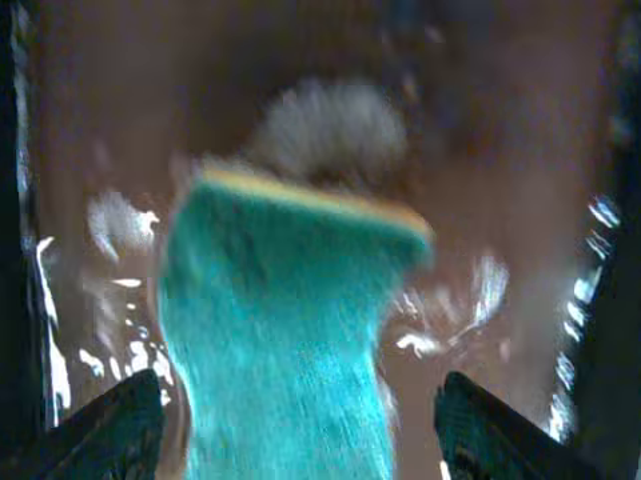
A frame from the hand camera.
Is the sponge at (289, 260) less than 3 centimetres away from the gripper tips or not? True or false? false
